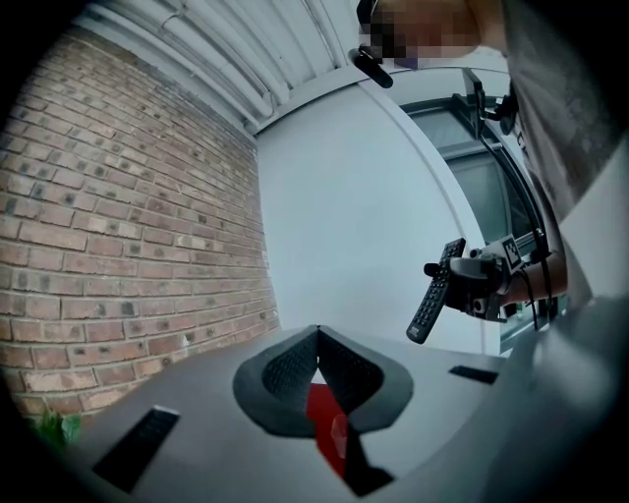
How much distance separates the camera from point [307, 298]? Use millimetres.
The camera is 790mm from point [307, 298].
Tell me the distance between point [332, 166] and point [408, 169]. Use millimetres.
Roughly 432mm.
i need the depth for point [422, 249]
Use millimetres.
About 593mm.
